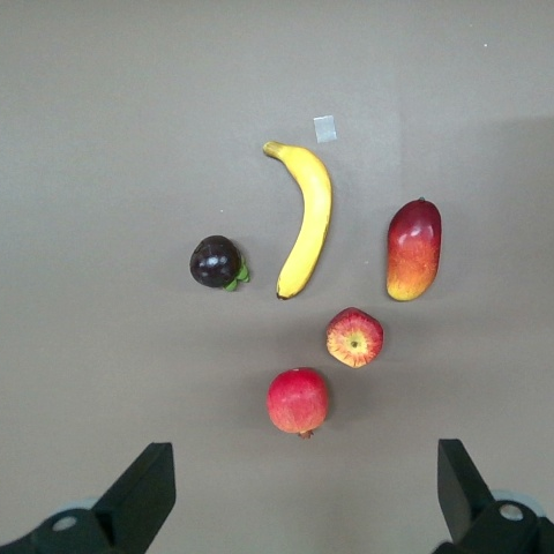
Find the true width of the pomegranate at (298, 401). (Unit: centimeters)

7.6 centimeters

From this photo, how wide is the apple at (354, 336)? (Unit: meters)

0.066 meters

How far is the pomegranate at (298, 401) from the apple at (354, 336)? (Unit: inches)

4.1 inches

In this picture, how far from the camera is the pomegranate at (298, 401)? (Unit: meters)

0.535 meters

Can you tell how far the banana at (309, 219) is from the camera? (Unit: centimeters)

53.1 centimeters

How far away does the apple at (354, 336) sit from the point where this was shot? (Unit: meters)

0.522 meters

